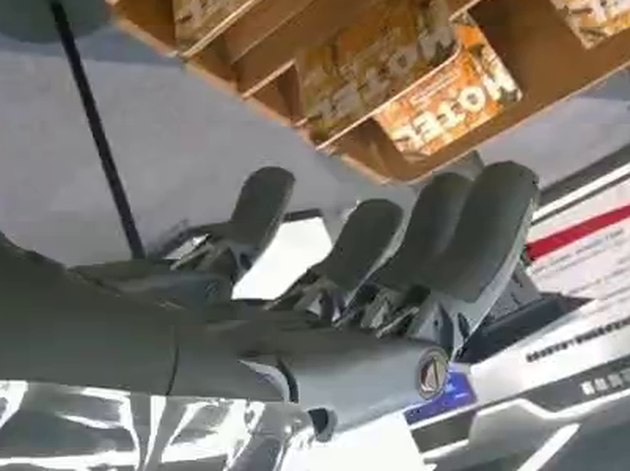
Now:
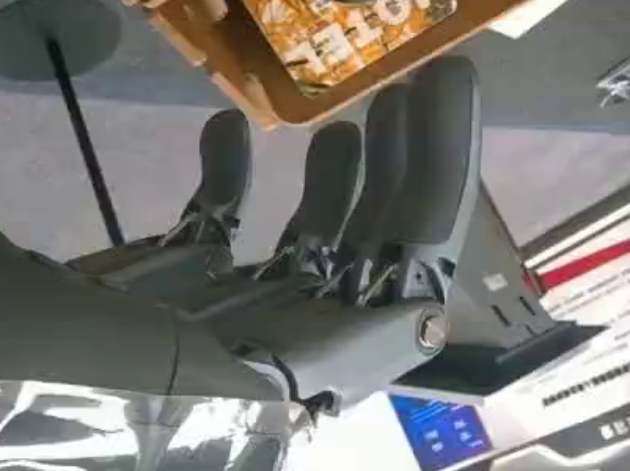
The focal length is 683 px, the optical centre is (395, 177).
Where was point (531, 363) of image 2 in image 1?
[517, 333]
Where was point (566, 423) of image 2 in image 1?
[549, 378]
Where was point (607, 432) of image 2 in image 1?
[587, 388]
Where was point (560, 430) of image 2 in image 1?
[542, 385]
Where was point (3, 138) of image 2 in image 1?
[6, 96]
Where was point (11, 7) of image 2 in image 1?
out of view
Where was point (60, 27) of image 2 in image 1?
out of view
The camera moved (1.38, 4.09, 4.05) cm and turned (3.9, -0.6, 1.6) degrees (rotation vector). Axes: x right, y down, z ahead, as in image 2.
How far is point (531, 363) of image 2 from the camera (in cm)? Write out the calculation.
Same point in image 1: (517, 333)
Lens distortion: small
With the camera's turn undone = (517, 333) rotated by (-3.9, 0.6, -1.6) degrees = (532, 379)
Shift in y = 379 − 363 = 16 px
Pixels from centre = 379 − 177 = 202 px
Depth = (focal length × move down − pixels from centre × move ahead) ÷ shift = (683 × 4.09 − 202 × 4.05) ÷ 16 = (2793.47 − 818.1) ÷ 16 = 1975.37 ÷ 16 = 123.5 cm
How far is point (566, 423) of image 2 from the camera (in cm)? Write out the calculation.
Same point in image 1: (549, 378)
Lens distortion: small
With the camera's turn undone = (549, 378) rotated by (-3.9, 0.6, -1.6) degrees = (566, 426)
Shift in y = 426 − 423 = 3 px, too small to triangulate
Depth by eye ≈ 686.0 cm
